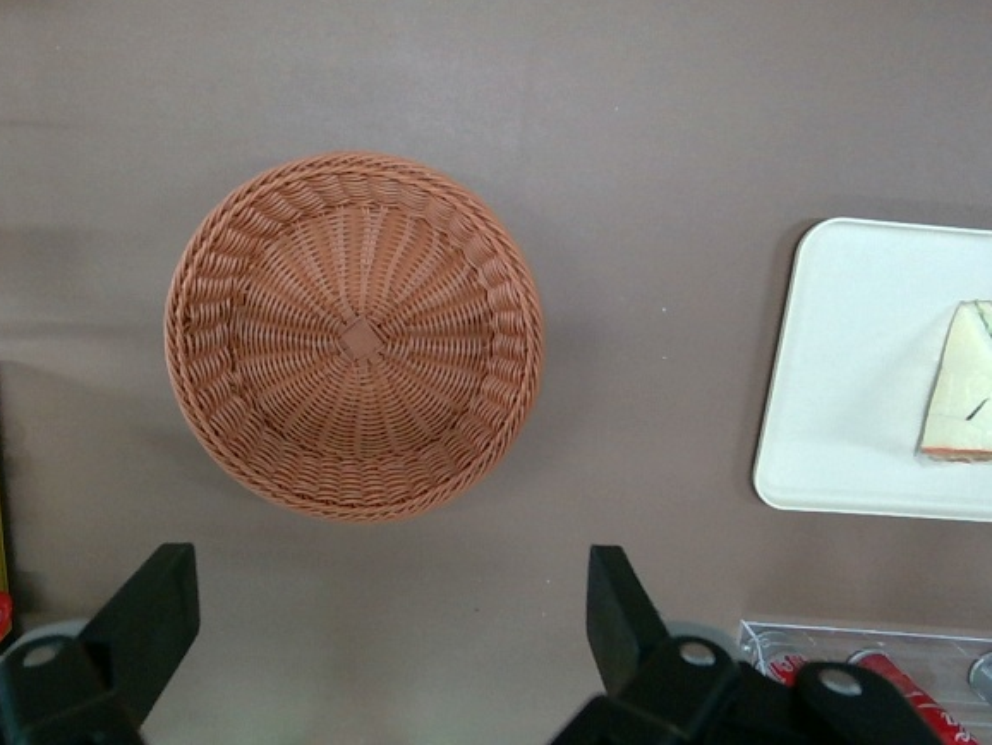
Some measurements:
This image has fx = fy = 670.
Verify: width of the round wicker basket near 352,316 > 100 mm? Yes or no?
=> yes
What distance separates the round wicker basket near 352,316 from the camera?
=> 556 mm
